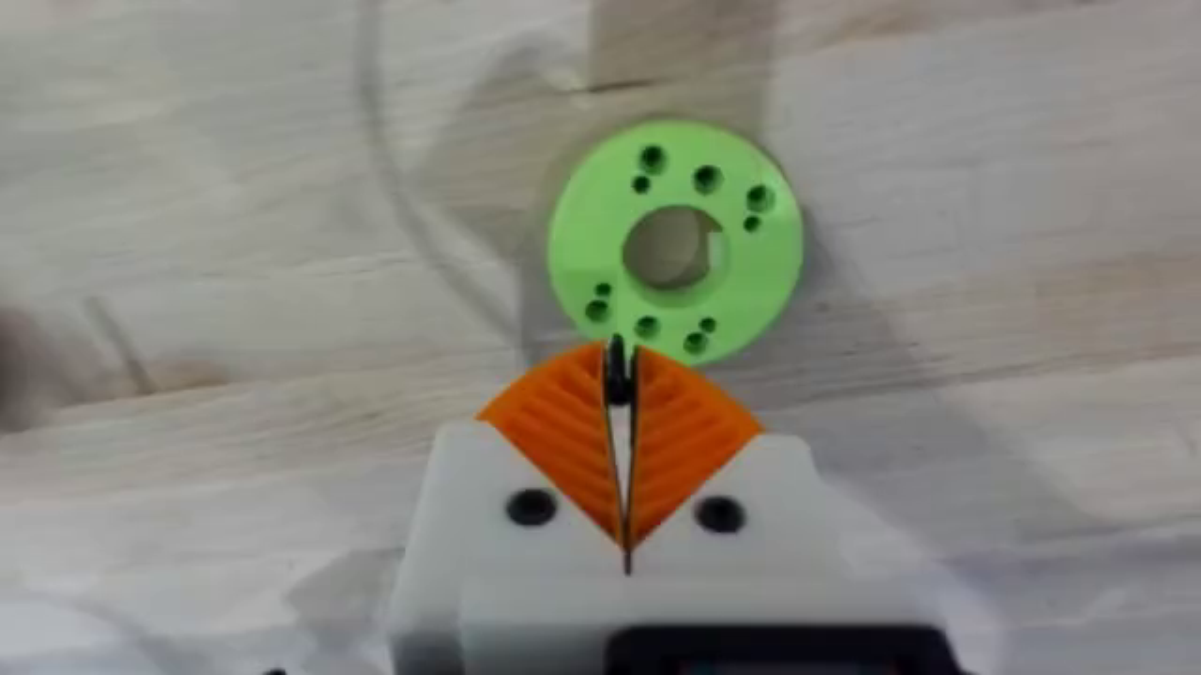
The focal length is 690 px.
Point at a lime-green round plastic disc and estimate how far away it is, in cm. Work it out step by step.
Location: (672, 162)
Opposite edges: (555, 206), (800, 270)
Apparent span = √((800 − 555)² + (270 − 206)²) = 253 px
Real span ≈ 8.8 cm
Distance from the camera = focal length × real span ÷ apparent span = 690 × 8.8 ÷ 253 = 24.0 cm
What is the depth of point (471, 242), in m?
0.258
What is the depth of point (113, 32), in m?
0.226
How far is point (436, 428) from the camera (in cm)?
29.4
